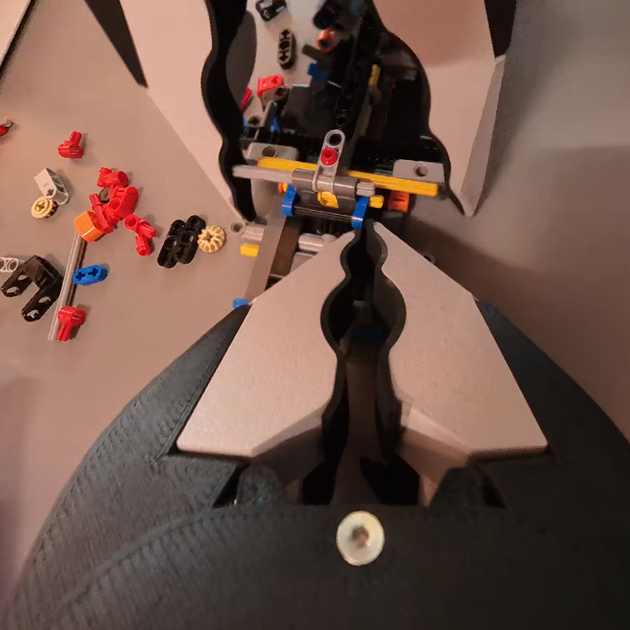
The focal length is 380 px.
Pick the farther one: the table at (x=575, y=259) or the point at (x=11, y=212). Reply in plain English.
Between the table at (x=575, y=259) and the point at (x=11, y=212), the one lying at greater depth is the point at (x=11, y=212).

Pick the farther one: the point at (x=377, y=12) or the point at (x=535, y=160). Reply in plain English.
Between the point at (x=377, y=12) and the point at (x=535, y=160), the one lying at greater depth is the point at (x=535, y=160).

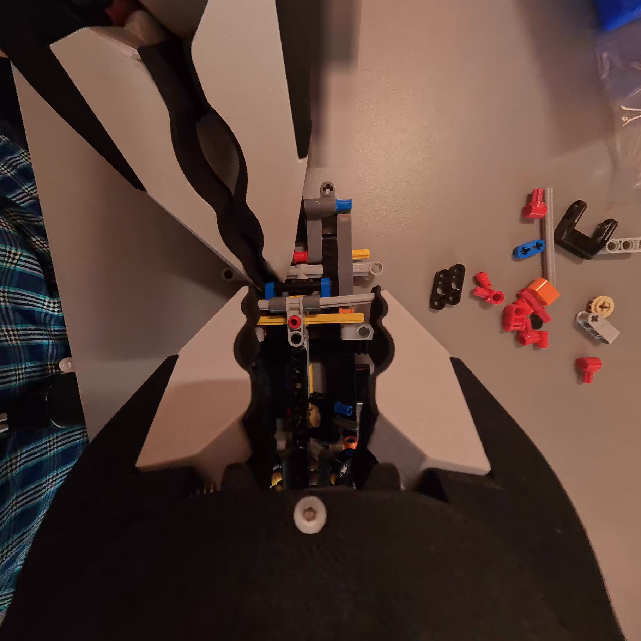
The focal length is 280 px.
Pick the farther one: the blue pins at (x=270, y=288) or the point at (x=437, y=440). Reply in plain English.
Between the blue pins at (x=270, y=288) and the point at (x=437, y=440), the one lying at greater depth is the blue pins at (x=270, y=288).

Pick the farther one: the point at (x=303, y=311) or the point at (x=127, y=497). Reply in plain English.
Between the point at (x=303, y=311) and the point at (x=127, y=497), the one lying at greater depth is the point at (x=303, y=311).

